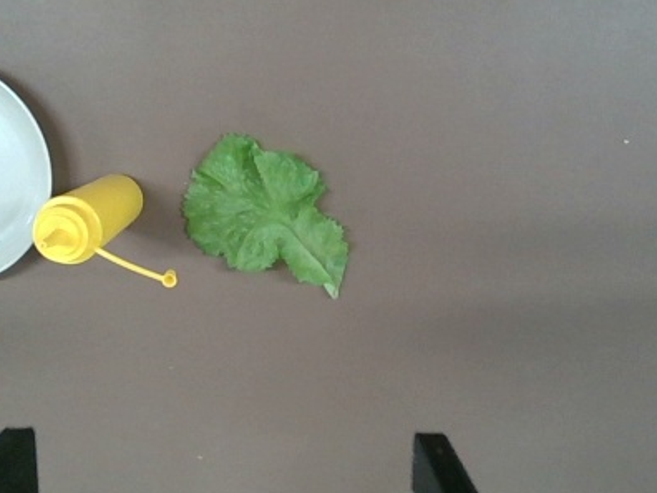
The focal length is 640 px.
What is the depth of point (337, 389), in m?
0.61
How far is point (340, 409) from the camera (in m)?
0.61
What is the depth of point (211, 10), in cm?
54.1
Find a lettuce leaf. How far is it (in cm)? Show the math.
Position in the image: (253, 214)
Edge pixels: (189, 187), (342, 232)
Apparent span = √((342 - 189)² + (232 - 187)²) = 159 px
Physical span ≈ 14.0 cm
Depth = focal length × physical span / apparent span = 640 × 14.0 / 159 = 56.4 cm
